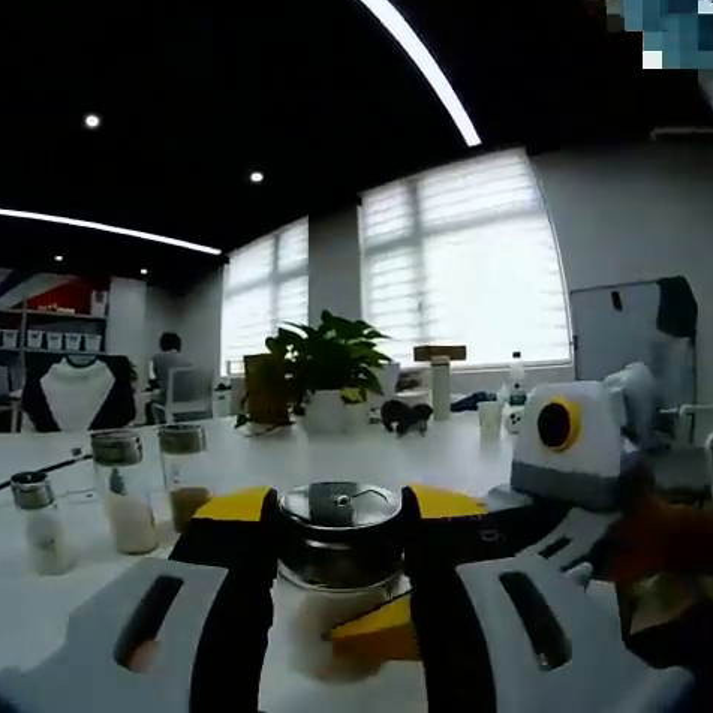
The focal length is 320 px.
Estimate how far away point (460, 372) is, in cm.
219.4
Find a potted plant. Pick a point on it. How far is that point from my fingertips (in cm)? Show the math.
Where the fingertips would meet: pixel (336, 471), depth ≈ 12.4 cm
Potted plant: pixel (334, 360), depth ≈ 91.5 cm
Forward = object depth − fingertip depth = 91.5 − 12.4 = 79.1 cm
Right of the fingertips ≈ -2.1 cm
Down from the fingertips ≈ -2.2 cm
Straight-line distance = √(forward² + right² + down²) = √(79.1² + (-2.1)² + (-2.2)²) = 79.2 cm
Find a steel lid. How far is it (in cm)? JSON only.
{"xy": [330, 504], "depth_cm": 9.6}
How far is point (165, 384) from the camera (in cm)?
236.5
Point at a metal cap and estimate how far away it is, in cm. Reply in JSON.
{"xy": [177, 436], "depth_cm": 28.7}
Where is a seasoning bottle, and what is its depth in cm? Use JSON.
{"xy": [117, 450], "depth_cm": 22.2}
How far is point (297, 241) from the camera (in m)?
3.37
